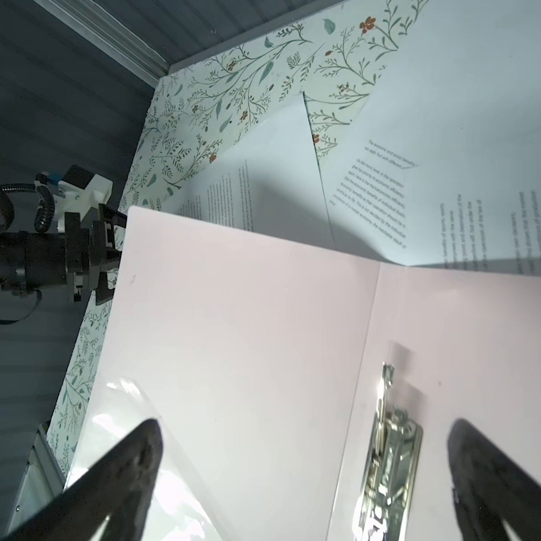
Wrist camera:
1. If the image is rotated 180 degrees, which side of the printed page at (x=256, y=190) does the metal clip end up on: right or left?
left
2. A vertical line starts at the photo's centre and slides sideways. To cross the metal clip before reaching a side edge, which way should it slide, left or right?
right
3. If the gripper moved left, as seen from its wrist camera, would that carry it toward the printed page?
yes
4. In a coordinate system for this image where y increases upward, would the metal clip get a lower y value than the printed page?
yes
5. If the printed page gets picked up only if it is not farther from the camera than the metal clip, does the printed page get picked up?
no
